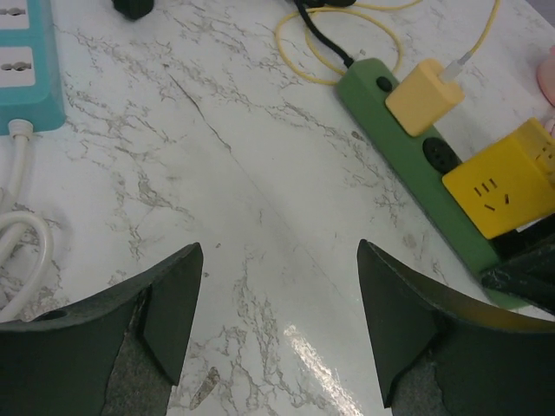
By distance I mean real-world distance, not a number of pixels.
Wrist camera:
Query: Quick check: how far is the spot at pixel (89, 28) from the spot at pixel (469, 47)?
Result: 16.3 inches
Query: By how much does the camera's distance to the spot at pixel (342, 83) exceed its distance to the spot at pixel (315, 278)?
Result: 2.1 inches
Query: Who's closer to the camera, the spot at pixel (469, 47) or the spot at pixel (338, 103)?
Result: The spot at pixel (338, 103)
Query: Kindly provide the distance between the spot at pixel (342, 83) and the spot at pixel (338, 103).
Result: 0.8 inches
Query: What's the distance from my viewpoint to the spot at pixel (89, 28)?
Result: 11.3 inches
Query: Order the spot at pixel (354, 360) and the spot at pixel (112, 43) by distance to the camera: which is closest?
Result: The spot at pixel (354, 360)
